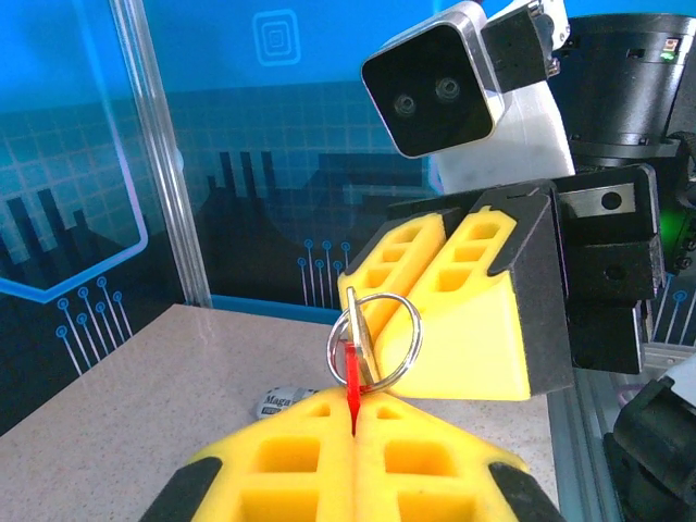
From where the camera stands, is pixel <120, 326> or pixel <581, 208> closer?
Pixel <581, 208>.

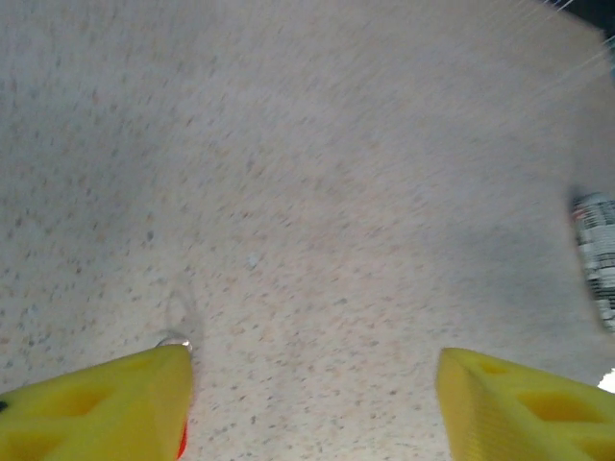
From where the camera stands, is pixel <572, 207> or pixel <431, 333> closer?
Pixel <431, 333>.

